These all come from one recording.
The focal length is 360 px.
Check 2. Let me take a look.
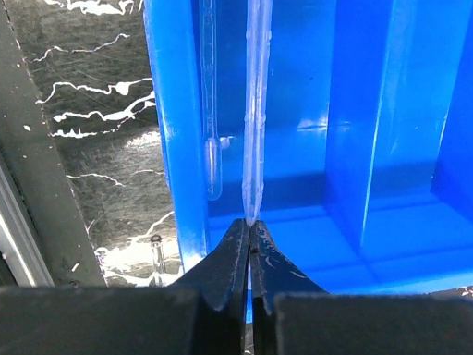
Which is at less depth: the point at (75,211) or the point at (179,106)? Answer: The point at (179,106).
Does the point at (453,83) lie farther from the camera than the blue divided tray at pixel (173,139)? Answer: Yes.
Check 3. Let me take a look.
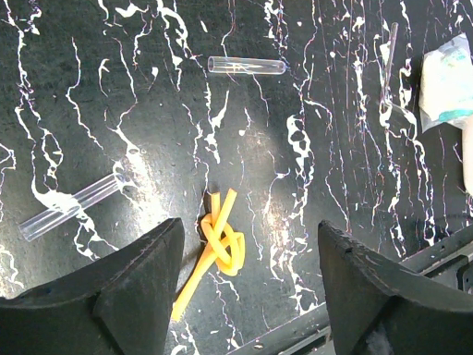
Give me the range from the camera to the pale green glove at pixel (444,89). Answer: 41.4 cm.
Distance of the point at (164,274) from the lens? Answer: 12.0 cm.
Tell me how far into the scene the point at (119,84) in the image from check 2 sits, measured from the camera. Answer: 19.6 cm.
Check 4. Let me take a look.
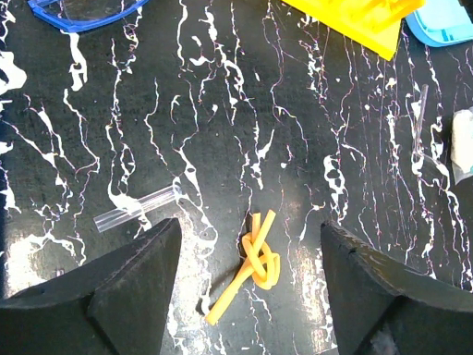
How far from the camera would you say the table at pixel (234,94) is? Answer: 36.1 cm.
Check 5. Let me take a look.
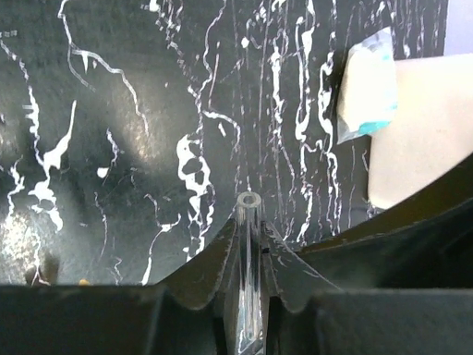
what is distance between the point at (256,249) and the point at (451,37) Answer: 68.5 cm.
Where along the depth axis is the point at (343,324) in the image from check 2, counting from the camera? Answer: 3.6 cm.
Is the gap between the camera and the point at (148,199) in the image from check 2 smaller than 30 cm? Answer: Yes.
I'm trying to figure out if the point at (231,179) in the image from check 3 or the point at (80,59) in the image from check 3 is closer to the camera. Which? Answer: The point at (80,59) in the image from check 3.
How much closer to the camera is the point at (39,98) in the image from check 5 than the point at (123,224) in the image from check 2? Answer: 6.3 cm.
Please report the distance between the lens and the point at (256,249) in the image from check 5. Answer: 13.3 cm.
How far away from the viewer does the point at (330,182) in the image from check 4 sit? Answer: 39.0 cm.
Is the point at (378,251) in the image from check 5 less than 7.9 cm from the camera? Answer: No.
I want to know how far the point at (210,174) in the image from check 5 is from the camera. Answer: 25.6 cm.
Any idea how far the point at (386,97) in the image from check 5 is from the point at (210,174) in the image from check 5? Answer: 21.9 cm.
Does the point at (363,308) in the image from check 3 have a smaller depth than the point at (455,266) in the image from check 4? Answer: Yes.
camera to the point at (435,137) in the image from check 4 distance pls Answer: 45.6 cm.
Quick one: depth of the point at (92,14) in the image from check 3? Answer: 26.7 cm.
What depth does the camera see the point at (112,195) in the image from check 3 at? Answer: 27.9 cm.
